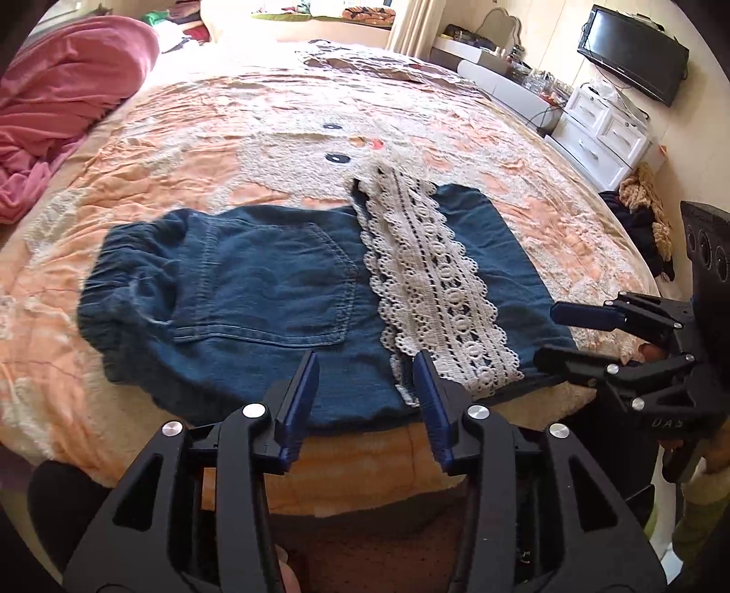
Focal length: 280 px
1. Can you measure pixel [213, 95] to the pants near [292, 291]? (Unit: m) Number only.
0.573
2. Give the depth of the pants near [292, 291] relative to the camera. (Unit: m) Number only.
0.170
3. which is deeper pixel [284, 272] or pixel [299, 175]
pixel [299, 175]
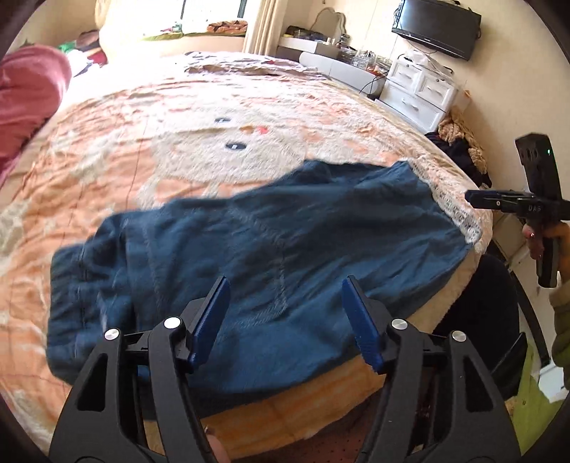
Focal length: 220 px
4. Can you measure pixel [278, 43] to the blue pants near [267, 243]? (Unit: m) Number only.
3.114
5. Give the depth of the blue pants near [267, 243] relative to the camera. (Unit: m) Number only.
0.169
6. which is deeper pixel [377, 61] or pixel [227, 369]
pixel [377, 61]
